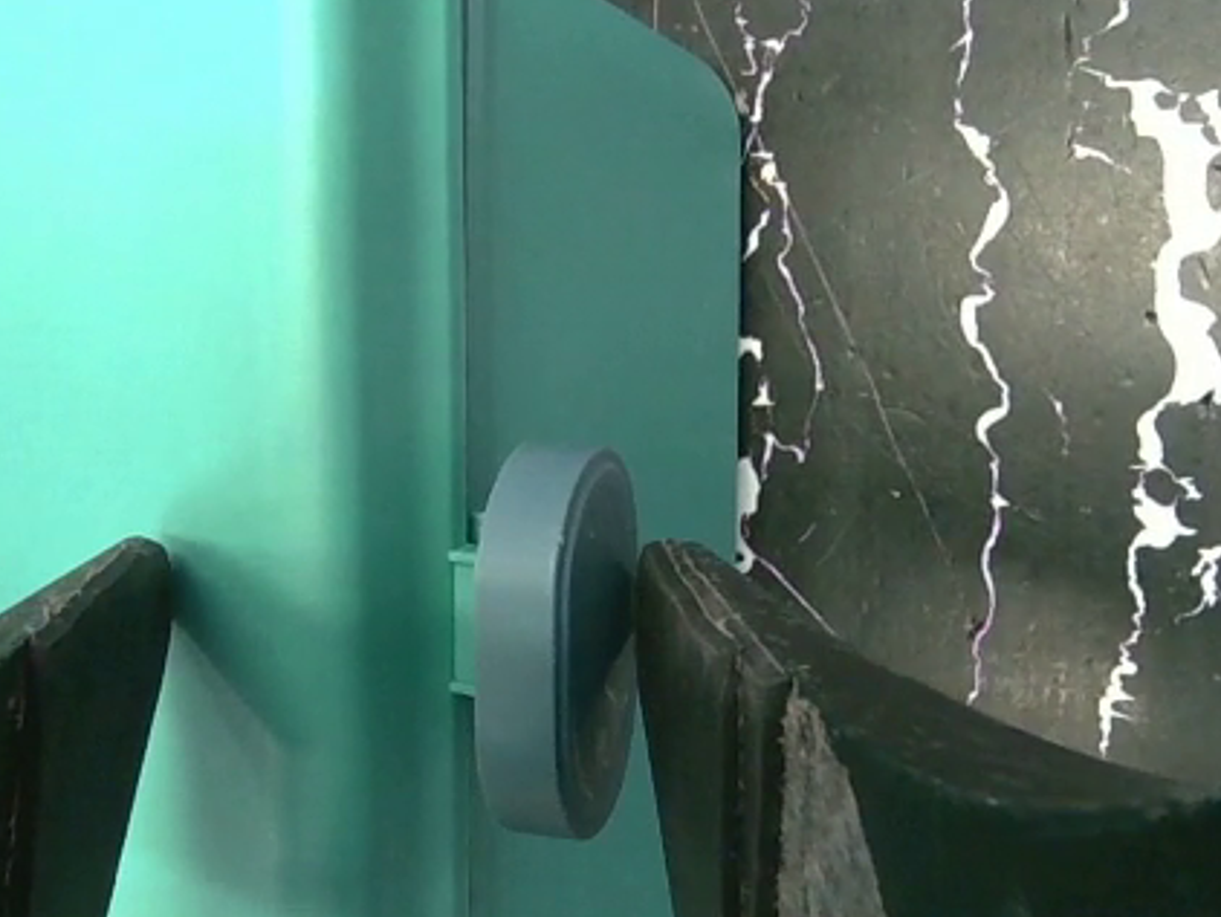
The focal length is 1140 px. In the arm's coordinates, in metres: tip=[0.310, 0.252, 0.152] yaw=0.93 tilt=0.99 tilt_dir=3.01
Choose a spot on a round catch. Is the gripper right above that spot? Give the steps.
Round catch: pixel (556, 545)
Spot straight below the gripper: (403, 561)
Gap right in the picture ≈ 0.028 m
Gap up in the picture ≈ 0.006 m
Picture right, in the arm's axes = (cos(yaw), sin(yaw)) = (cos(0.93), sin(0.93)) = (0.598, 0.802)
Picture up, in the arm's axes = (-sin(yaw), cos(yaw)) = (-0.802, 0.598)
Move = gap right × picture right + gap up × picture up = 0.028 × (0.598, 0.802) + 0.006 × (-0.802, 0.598) = (0.012, 0.026) m
Target = tip + move = (0.310, 0.252) + (0.012, 0.026) = (0.322, 0.278) m
Length of the move = √(0.012² + 0.026²) = 0.029 m
Lined up (within 0.02 m)? 0.029 ≥ 0.02, so no
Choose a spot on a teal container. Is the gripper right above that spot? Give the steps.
Teal container: pixel (195, 198)
Spot straight below the gripper: (403, 561)
Gap right in the picture ≈ -0.021 m
Gap up in the picture ≈ 0.047 m
Picture right, in the arm's axes = (cos(yaw), sin(yaw)) = (cos(0.93), sin(0.93)) = (0.598, 0.802)
Picture up, in the arm's axes = (-sin(yaw), cos(yaw)) = (-0.802, 0.598)
Move = gap right × picture right + gap up × picture up = -0.021 × (0.598, 0.802) + 0.047 × (-0.802, 0.598) = (-0.050, 0.011) m
Target = tip + move = (0.310, 0.252) + (-0.050, 0.011) = (0.260, 0.263) m
Length of the move = √((-0.050)² + 0.011²) = 0.051 m
Lined up (within 0.02 m)? 0.051 ≥ 0.02, so no
